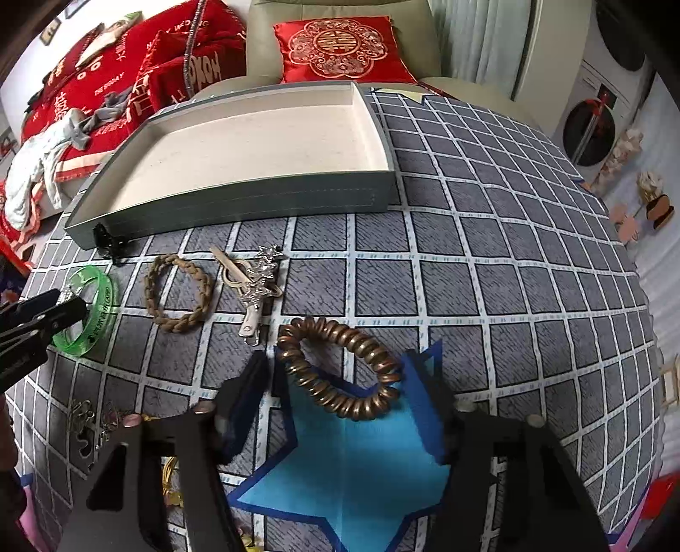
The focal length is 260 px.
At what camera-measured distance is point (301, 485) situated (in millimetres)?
96

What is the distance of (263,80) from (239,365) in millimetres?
900

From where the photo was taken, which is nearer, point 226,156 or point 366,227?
point 366,227

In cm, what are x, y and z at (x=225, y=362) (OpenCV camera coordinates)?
(-5.7, 3.8, 12.6)

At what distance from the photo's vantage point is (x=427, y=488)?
0.306ft

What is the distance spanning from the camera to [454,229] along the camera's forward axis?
16.9cm

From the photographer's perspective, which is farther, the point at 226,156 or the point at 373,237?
the point at 226,156

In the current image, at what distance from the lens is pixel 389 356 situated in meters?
0.113

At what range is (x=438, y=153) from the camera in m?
0.219

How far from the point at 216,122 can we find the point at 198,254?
22.2cm

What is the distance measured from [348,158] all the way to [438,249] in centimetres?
11.3

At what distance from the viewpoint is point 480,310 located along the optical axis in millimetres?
138

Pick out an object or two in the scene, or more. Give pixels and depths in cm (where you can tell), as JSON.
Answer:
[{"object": "braided tan bracelet", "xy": [179, 293]}, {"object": "bronze spiral hair tie", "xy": [340, 365]}, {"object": "star-studded silver clip", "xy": [259, 280], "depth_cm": 14.7}, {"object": "blue star mat", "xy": [353, 463], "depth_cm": 10.2}]

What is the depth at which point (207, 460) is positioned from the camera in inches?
2.09

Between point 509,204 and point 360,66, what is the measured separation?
0.701m

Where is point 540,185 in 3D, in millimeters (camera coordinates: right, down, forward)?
(234, -118, 208)

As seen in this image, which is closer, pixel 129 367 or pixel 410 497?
pixel 410 497

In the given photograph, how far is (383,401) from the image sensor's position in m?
0.107
